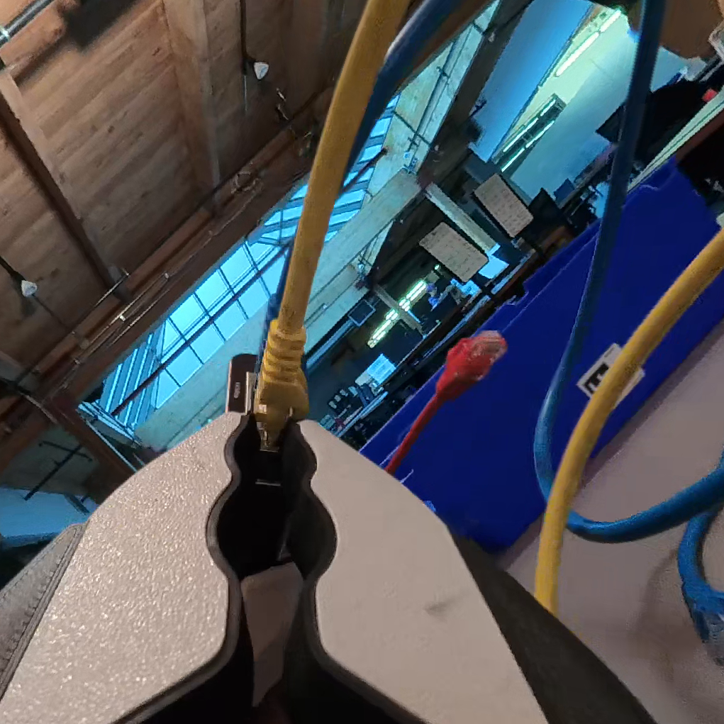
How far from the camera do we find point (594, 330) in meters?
0.42

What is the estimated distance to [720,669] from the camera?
0.590ft

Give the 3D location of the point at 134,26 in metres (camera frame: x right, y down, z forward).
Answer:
(-1.443, -1.971, 3.740)

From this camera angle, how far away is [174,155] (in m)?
5.03

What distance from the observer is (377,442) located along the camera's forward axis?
0.55 metres

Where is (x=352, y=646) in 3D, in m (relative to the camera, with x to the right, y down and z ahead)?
(-0.002, 0.037, 0.069)

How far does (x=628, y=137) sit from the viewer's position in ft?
0.60

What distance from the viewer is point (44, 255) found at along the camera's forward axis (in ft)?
14.24

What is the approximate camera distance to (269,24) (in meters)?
4.96

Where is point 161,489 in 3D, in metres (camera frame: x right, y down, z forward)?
(-0.037, 0.024, 0.097)

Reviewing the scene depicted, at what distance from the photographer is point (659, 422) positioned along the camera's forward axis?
0.38 m

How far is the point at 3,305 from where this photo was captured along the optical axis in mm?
4280
